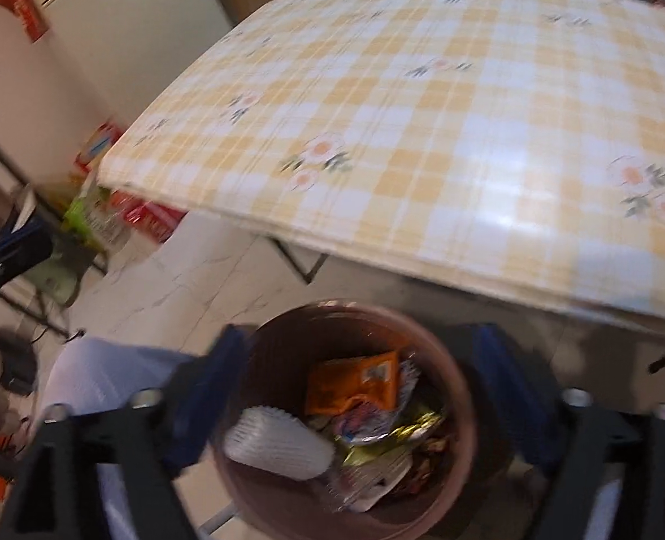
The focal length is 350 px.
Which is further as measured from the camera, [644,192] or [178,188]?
[178,188]

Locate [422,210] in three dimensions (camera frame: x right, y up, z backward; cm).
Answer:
(6.3, 4.1, -23.5)

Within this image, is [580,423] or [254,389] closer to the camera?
[580,423]

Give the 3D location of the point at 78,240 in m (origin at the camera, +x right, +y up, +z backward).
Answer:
(-1.007, 0.086, -1.101)

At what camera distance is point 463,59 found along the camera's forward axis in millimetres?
302

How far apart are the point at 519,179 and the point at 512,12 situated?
12.75 inches

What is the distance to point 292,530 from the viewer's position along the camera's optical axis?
26.9 cm

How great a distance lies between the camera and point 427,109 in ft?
0.922

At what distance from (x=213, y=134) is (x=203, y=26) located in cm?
79.2

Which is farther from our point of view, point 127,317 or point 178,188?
point 127,317

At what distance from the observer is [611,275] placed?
16.5 centimetres

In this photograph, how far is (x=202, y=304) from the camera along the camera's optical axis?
3.014ft

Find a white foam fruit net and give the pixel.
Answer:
(278, 443)

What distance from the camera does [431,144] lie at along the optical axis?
0.260m

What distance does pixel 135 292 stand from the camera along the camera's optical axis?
104.5cm

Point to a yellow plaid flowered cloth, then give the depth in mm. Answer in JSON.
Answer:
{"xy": [474, 130], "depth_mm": 252}

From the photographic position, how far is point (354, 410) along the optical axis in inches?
14.76

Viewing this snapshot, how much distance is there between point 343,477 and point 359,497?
0.033 m

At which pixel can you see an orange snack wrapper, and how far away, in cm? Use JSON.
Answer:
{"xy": [352, 382], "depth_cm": 40.2}

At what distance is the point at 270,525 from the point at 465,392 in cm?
22.2
